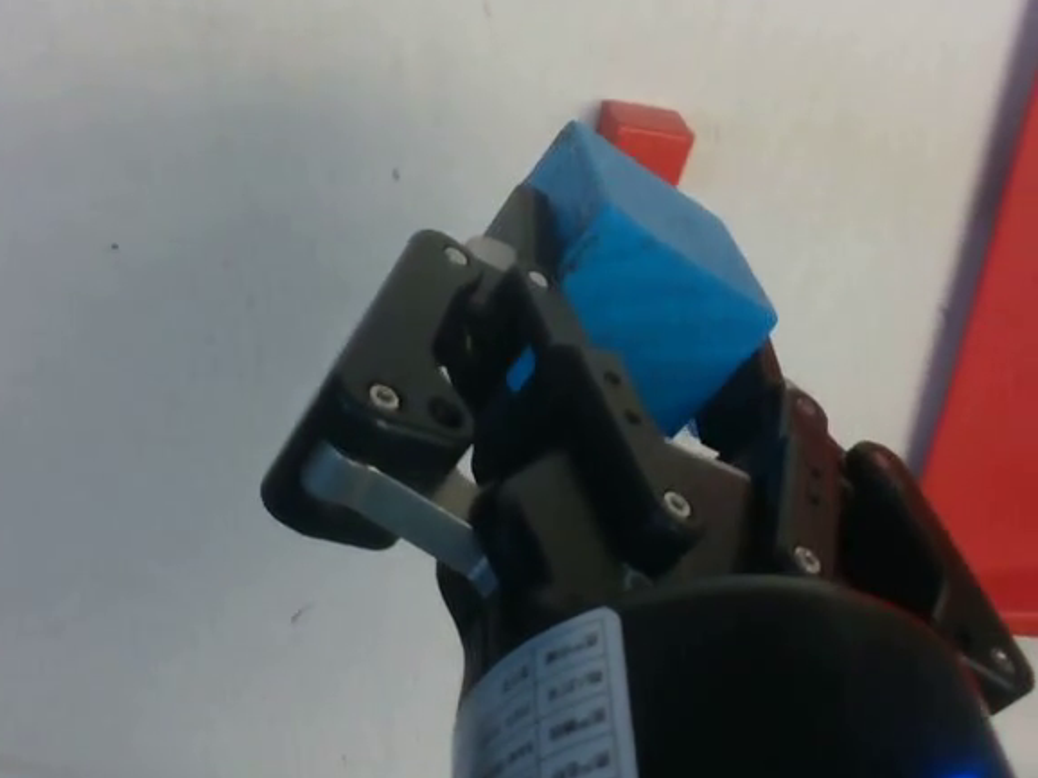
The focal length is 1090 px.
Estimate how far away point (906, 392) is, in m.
0.518
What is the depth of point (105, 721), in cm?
60.8
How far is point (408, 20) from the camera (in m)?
0.393
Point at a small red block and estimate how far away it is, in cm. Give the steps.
Pixel: (652, 135)
Edge pixels: (603, 101), (687, 157)
Apparent size = √((687 − 603)² + (157 − 101)²) = 101 px
True size ≈ 3.9 cm
Distance = focal length × true size ÷ apparent size = 1090 × 3.9 ÷ 101 = 42.1 cm
